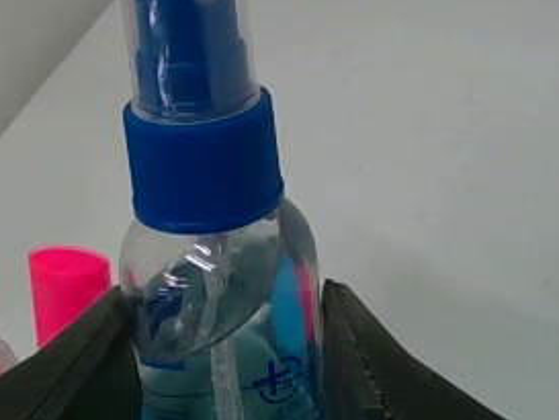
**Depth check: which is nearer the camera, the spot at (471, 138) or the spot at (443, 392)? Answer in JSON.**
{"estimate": "spot at (443, 392)"}

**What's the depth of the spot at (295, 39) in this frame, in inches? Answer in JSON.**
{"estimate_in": 18.4}

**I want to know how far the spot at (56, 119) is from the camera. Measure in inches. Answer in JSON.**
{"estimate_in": 25.6}

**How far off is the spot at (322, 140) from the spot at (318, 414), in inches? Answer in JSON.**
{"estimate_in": 10.4}

